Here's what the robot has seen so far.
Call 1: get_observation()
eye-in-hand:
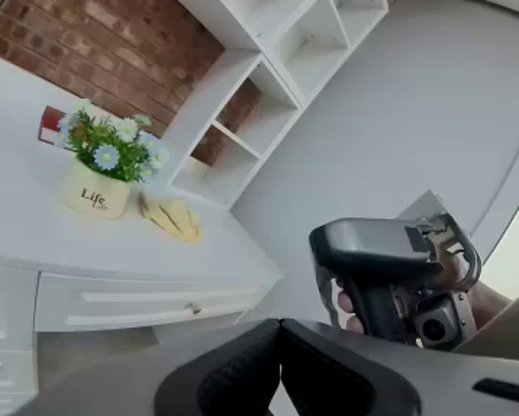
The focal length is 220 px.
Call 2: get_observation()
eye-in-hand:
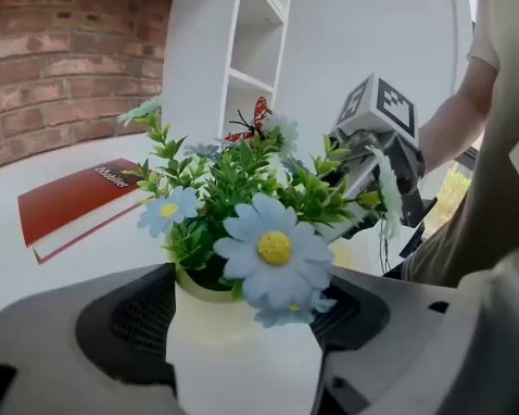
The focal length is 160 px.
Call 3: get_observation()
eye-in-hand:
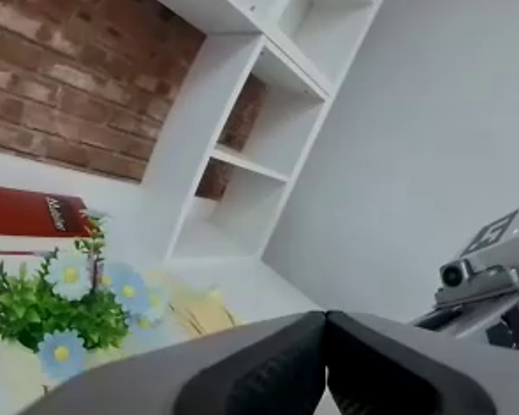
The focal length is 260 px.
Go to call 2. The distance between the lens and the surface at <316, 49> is 532 mm.
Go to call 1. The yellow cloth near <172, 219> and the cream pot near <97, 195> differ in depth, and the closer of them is the cream pot.
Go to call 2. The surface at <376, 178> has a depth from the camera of 126 mm.
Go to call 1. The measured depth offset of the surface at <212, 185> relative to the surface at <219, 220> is 215 mm.
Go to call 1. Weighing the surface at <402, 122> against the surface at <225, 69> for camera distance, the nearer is the surface at <225, 69>.
